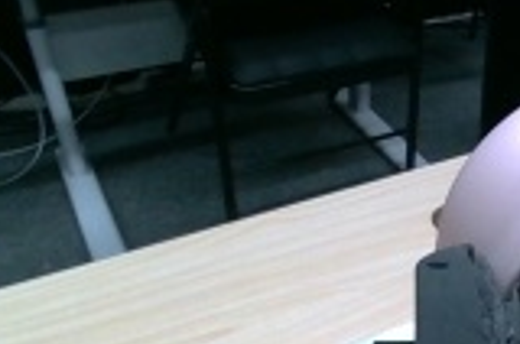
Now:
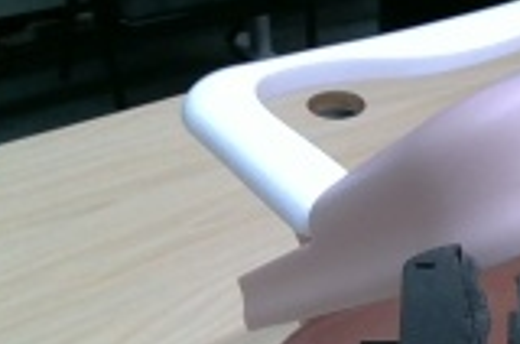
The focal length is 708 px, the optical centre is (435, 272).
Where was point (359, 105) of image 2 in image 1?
hidden
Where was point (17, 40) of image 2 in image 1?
[131, 90]
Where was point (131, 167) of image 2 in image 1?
[251, 288]
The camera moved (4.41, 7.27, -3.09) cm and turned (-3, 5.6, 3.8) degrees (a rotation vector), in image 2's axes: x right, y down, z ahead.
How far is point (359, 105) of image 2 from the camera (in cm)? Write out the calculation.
In image 1: hidden, so can't triangulate
Estimated depth ≈ 61.4 cm
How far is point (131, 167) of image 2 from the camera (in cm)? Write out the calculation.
In image 1: (251, 288)
Lens distortion: small
Without the rotation = (251, 288) rotated by (3, -5.6, -3.8) degrees = (175, 266)
Parallax in y = 266 − 167 = 99 px
Pixels from centre = 266 − 272 = -6 px
Depth = (focal length × move down − pixels from centre × move ahead) / parallax = (708 × 7.27 − (-6) × (-3.09)) / 99 = (5147.16 − 18.54) / 99 = 5128.62 / 99 = 51.8 cm
